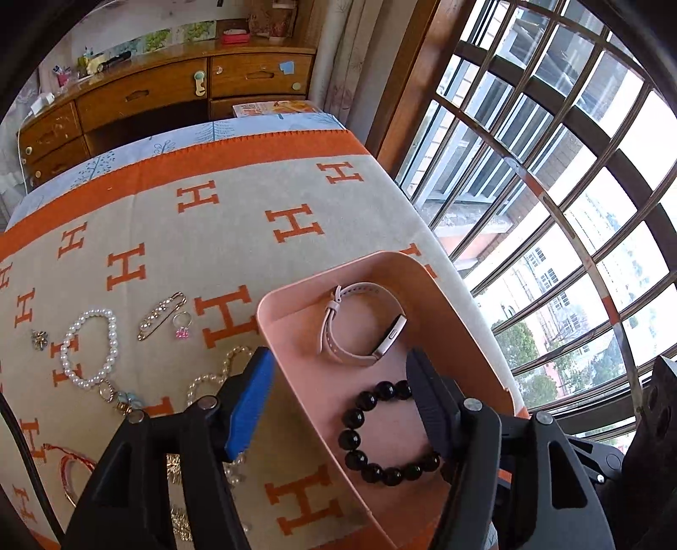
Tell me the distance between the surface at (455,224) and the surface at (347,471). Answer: 150.3 centimetres
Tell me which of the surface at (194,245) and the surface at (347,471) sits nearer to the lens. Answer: The surface at (347,471)
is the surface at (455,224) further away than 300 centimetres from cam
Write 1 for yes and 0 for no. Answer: 0
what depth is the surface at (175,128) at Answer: 64.6 centimetres
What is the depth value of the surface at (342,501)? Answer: 13.7 centimetres
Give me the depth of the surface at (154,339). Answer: 16.4 centimetres
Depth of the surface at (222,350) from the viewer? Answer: 17.5 centimetres
